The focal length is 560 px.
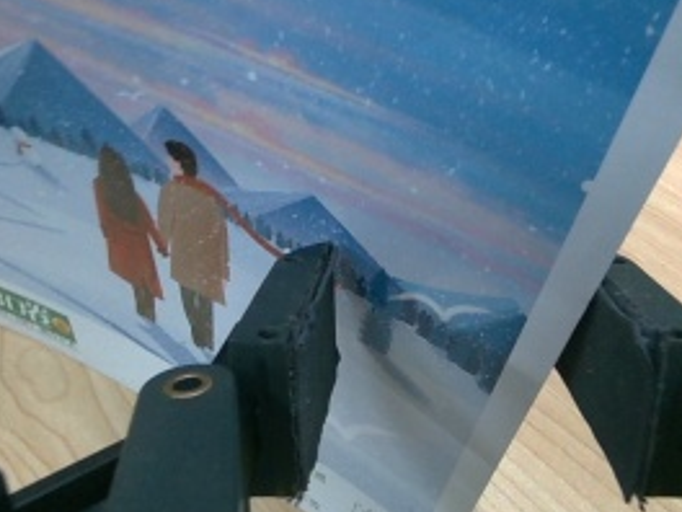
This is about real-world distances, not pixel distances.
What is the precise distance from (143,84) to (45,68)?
0.089 feet

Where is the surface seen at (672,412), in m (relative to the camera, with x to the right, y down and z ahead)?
(0.042, 0.020, 0.067)

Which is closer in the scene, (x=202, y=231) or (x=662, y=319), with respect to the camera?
(x=662, y=319)

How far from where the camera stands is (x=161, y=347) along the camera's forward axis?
17.1cm

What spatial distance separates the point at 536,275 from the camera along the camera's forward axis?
82 mm

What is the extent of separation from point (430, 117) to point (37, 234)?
0.128 meters

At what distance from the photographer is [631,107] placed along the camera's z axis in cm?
7.3

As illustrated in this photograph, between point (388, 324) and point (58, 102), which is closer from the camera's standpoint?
point (388, 324)

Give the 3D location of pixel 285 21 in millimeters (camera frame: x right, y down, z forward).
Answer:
(-9, -39, 95)

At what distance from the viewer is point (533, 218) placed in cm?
8.9

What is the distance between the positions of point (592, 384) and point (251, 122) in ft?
0.251

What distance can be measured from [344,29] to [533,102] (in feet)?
0.106

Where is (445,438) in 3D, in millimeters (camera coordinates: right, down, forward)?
(23, 40, 123)

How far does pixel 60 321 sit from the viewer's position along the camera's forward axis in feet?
0.631

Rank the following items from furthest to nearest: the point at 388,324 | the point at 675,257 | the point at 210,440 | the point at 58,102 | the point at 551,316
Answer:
the point at 675,257 → the point at 58,102 → the point at 388,324 → the point at 551,316 → the point at 210,440

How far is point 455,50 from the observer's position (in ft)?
0.270

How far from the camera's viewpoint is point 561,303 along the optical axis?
0.259 feet

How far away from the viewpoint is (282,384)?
7.2 cm

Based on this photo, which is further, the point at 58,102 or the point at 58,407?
the point at 58,407

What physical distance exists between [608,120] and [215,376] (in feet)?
0.205

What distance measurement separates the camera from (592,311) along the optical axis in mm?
80

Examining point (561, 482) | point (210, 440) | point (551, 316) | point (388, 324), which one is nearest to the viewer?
point (210, 440)

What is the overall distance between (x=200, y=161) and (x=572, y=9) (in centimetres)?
8.0
